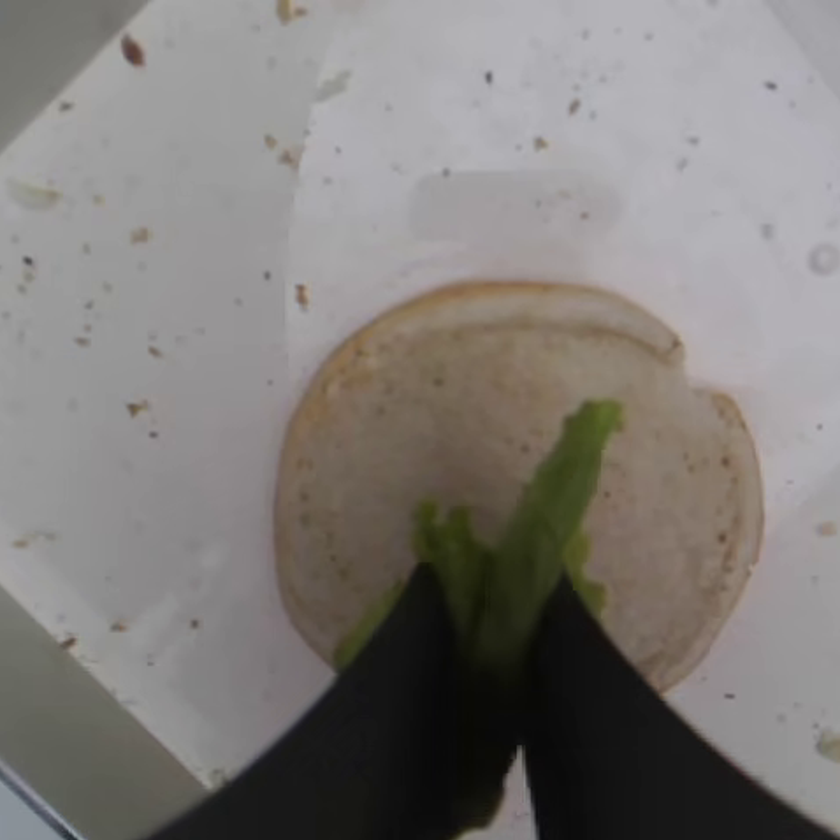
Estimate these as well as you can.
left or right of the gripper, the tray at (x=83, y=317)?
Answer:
left
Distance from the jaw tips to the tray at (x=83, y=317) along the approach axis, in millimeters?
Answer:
66 mm
